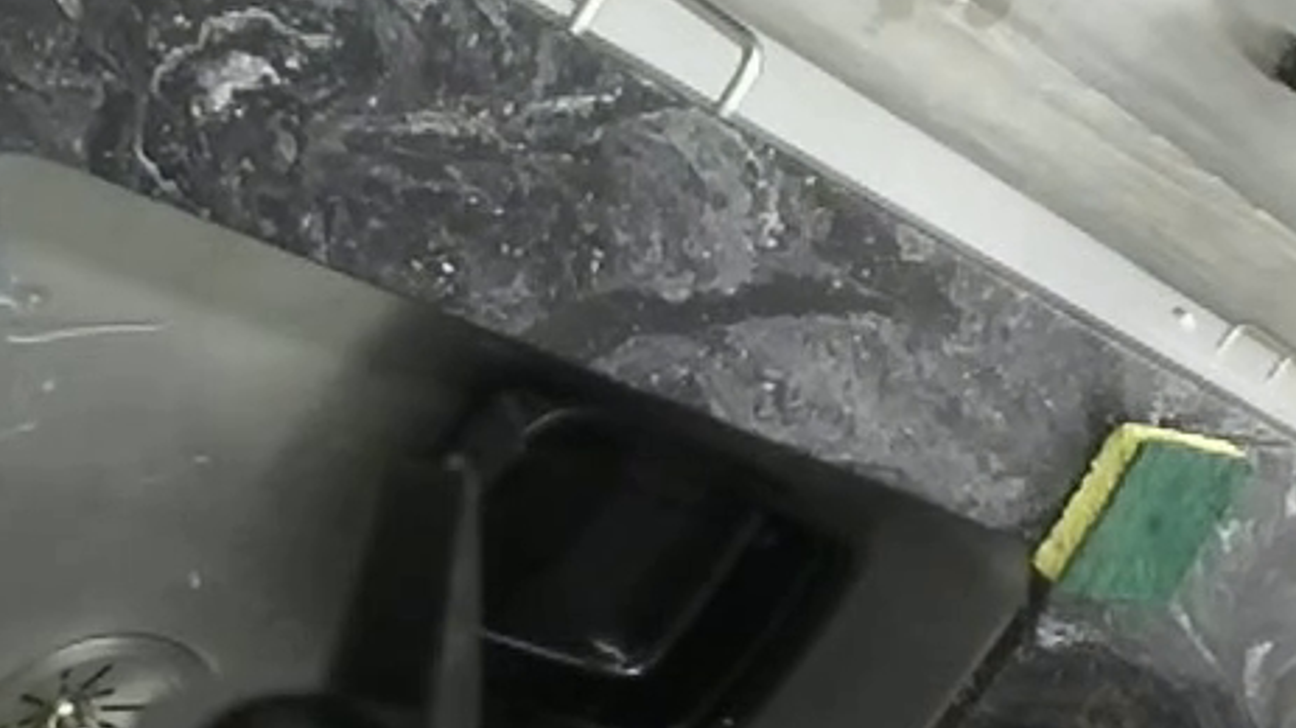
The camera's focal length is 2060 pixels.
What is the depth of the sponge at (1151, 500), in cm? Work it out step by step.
True size ~ 8.0 cm
Opposite edges: (1091, 597), (1192, 435)
Size in pixels = sqrt((1192 - 1091)**2 + (597 - 435)**2) = 191 px
Depth = focal length * true size / size in pixels = 2060 * 8.0 / 191 = 86.3 cm
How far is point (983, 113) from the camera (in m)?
2.086
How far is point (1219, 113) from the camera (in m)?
2.292
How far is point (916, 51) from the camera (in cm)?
198.4
